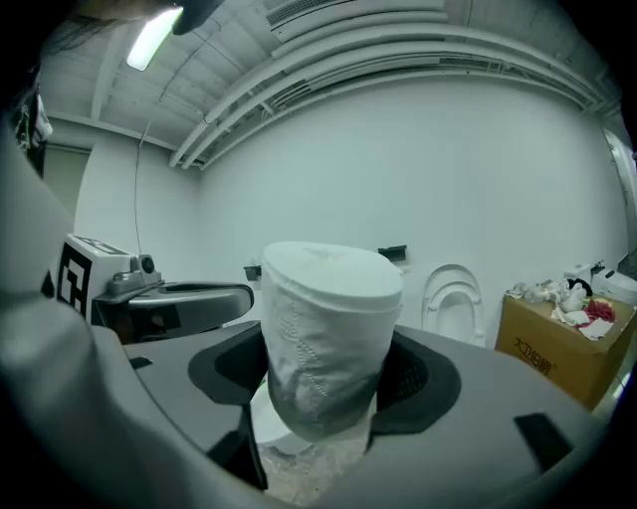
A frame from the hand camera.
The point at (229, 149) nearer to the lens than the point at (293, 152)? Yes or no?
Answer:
no
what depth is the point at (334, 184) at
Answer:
It's about 105.5 centimetres away.
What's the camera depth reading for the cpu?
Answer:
I can't spot any cpu.
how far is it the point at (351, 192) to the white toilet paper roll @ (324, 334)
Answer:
Approximately 108.7 centimetres.
